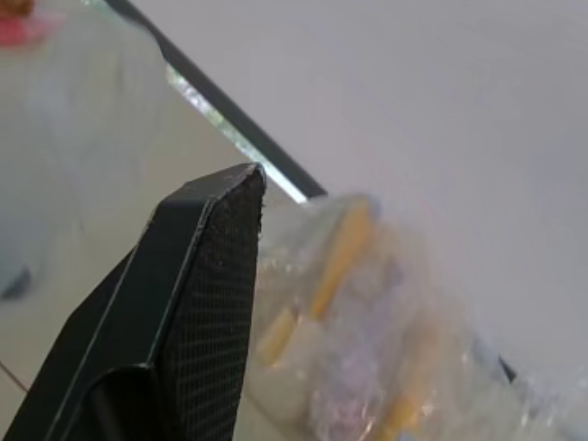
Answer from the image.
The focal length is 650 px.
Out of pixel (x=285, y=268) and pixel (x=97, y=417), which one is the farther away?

pixel (x=285, y=268)

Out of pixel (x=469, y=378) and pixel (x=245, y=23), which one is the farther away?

pixel (x=245, y=23)

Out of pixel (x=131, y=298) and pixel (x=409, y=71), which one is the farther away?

pixel (x=409, y=71)

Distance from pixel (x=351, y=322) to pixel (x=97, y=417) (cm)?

approx. 44.5 cm

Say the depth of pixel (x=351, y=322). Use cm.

approx. 49.9 cm

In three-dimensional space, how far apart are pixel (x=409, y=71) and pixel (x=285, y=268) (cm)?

approx. 32.3 cm

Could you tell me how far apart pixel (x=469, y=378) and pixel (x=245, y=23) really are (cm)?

approx. 51.2 cm

